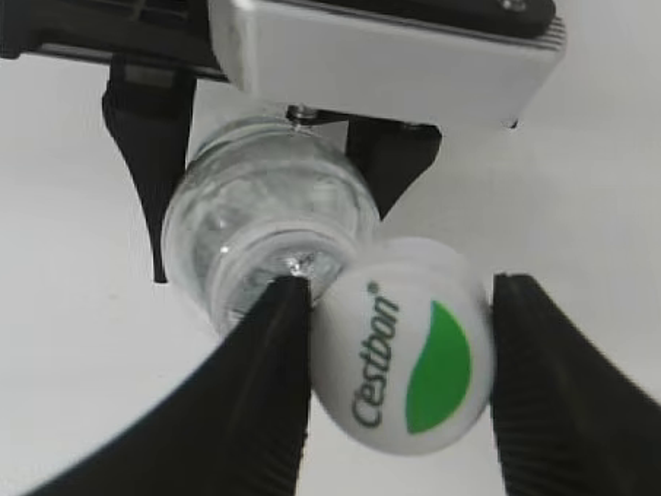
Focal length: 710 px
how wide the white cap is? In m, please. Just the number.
0.028
